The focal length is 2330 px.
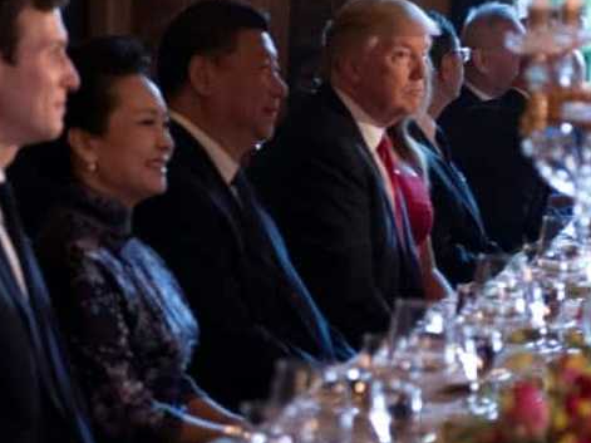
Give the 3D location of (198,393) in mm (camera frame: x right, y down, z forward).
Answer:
(-201, 357, 4840)

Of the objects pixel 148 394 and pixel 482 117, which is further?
pixel 482 117

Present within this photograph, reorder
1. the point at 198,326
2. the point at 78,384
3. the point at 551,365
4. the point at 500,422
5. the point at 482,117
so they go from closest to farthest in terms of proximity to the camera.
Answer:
1. the point at 500,422
2. the point at 551,365
3. the point at 78,384
4. the point at 198,326
5. the point at 482,117

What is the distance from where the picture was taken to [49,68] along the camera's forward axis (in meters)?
4.03

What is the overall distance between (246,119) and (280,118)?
599 centimetres

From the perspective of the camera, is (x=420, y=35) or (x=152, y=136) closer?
(x=152, y=136)

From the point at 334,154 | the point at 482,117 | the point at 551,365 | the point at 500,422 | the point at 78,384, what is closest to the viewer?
the point at 500,422

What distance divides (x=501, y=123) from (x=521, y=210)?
0.36 meters

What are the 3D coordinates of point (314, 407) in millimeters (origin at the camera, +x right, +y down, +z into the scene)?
(21, 211, 2647)

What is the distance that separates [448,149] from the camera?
359 inches

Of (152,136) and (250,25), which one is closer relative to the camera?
(152,136)

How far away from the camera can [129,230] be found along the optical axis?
15.0 ft

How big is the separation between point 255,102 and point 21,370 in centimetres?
187

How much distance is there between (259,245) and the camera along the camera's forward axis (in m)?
5.57

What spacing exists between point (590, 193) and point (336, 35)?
3241 millimetres

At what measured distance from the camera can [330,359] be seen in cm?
566

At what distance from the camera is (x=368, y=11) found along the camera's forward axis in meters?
6.67

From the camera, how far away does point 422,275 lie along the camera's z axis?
713cm

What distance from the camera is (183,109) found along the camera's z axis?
564 cm

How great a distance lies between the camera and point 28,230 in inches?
190

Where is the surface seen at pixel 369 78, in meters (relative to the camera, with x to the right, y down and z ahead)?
(0.21, -0.41, 6.66)

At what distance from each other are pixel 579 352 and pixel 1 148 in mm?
1060

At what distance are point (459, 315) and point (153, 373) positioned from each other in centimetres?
79
